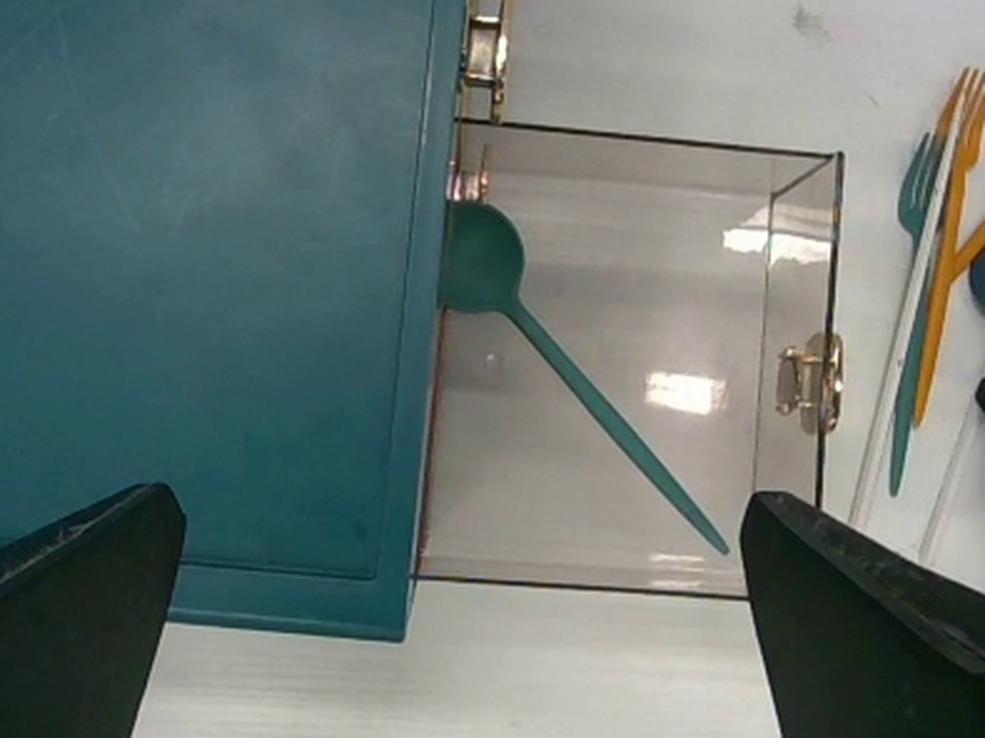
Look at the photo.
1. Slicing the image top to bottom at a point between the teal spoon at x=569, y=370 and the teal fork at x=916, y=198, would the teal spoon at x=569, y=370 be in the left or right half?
left
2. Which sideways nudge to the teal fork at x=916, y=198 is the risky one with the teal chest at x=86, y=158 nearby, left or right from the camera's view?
left
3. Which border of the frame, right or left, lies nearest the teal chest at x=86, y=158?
left
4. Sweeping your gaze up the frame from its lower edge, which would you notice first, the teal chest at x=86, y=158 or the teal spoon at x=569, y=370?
the teal spoon
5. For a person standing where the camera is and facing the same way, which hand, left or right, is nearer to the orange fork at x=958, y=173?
right
